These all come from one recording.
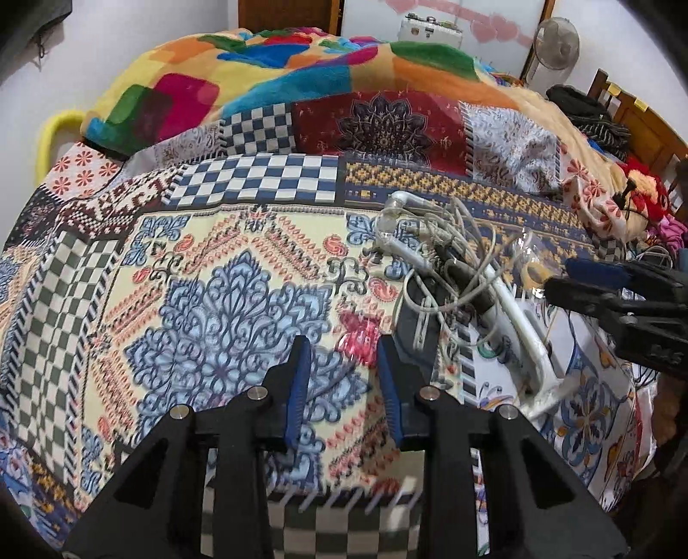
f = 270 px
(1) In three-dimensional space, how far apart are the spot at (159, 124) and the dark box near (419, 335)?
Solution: 458 mm.
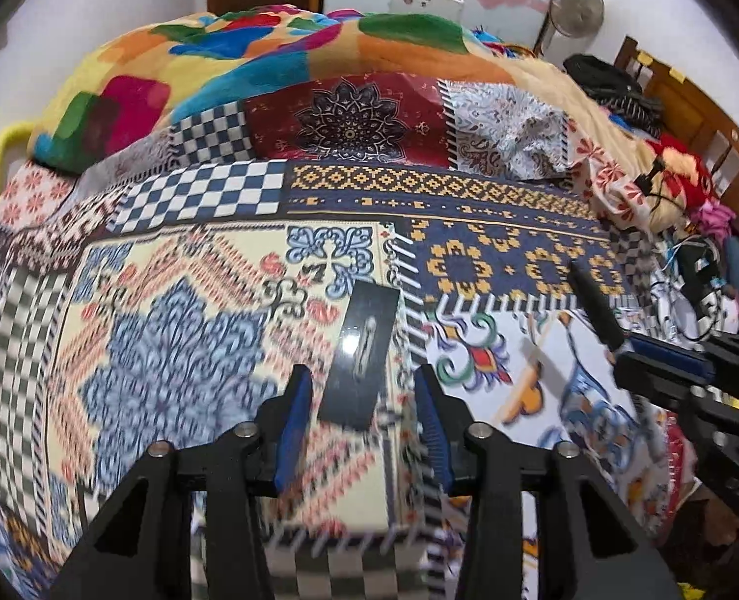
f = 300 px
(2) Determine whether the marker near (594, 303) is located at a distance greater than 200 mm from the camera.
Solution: No.
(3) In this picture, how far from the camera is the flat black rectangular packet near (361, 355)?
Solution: 141 mm.
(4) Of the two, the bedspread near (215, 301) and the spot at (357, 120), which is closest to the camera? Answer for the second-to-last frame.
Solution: The bedspread near (215, 301).
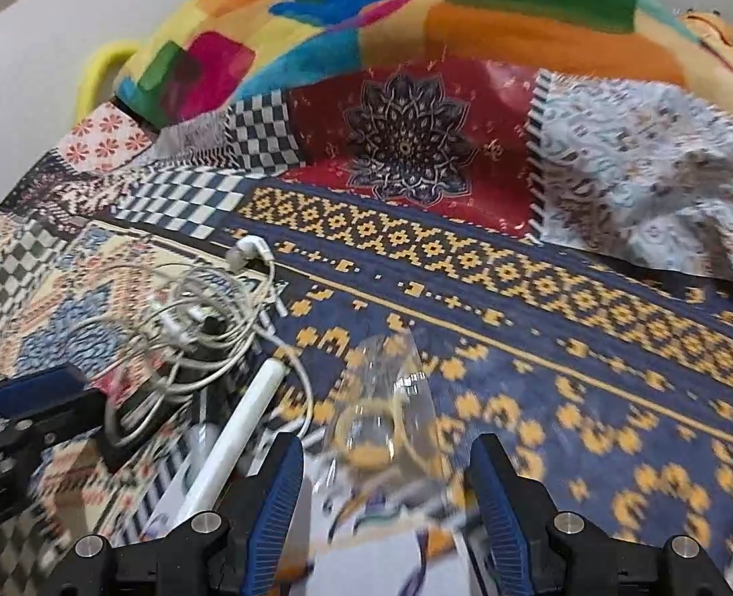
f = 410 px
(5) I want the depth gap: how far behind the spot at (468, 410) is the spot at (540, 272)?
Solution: 31 mm.
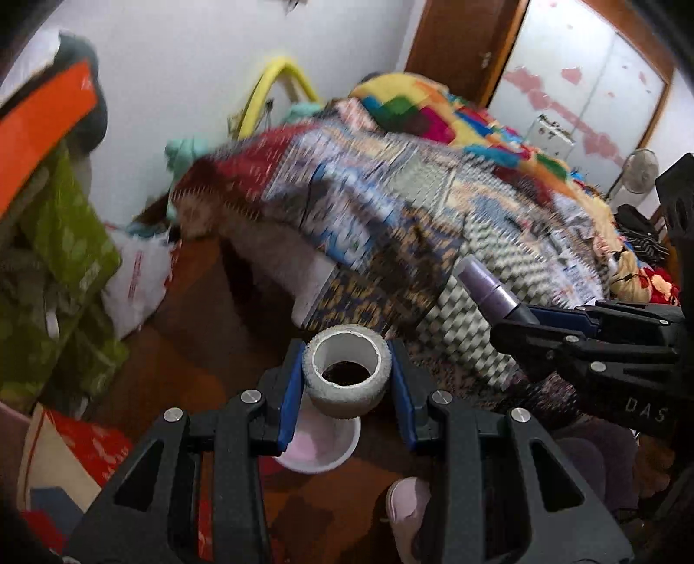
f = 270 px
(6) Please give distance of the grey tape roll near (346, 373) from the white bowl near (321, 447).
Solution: 551 mm.
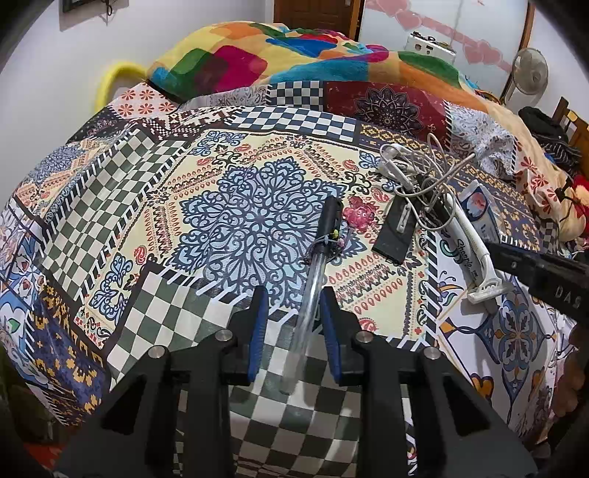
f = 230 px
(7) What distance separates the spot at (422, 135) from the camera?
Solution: 293 mm.
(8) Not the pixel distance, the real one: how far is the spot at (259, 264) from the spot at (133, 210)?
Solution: 129 mm.
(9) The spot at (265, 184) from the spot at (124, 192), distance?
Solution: 145 mm.
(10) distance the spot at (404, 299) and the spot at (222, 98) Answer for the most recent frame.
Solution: 453 mm.
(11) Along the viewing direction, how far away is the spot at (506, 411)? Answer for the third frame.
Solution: 133 mm.
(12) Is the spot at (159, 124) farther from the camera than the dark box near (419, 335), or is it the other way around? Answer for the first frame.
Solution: The spot at (159, 124).
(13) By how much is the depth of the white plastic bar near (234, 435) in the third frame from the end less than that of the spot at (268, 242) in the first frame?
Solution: 27 mm.
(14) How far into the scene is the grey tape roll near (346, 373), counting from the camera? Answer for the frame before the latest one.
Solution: 123 mm.
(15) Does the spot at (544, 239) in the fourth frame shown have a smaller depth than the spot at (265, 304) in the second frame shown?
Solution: No.
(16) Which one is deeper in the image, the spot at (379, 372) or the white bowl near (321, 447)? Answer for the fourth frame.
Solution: The white bowl near (321, 447).
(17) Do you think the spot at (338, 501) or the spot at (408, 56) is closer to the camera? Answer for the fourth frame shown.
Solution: The spot at (338, 501).
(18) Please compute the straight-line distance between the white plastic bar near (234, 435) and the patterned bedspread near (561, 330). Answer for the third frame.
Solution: 129 mm.
